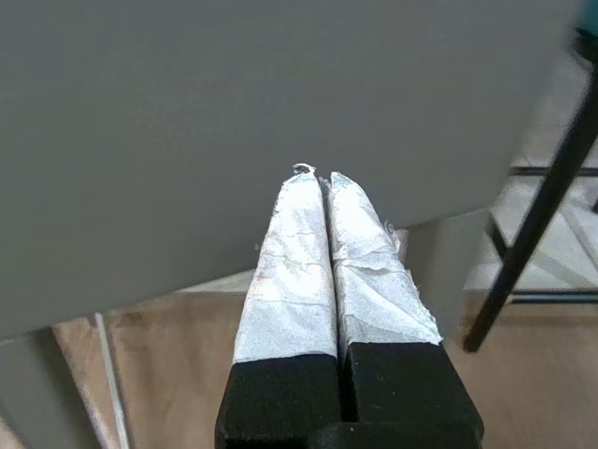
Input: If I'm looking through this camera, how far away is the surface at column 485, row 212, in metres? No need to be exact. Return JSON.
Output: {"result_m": 0.37}
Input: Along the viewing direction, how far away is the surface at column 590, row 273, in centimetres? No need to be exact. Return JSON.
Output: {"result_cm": 103}
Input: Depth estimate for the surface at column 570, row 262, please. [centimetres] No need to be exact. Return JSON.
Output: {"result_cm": 105}
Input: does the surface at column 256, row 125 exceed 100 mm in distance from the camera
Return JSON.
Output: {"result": true}
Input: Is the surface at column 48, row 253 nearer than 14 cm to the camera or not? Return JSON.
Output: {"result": false}
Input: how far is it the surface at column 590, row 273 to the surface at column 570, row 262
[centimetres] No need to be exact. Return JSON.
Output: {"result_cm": 4}
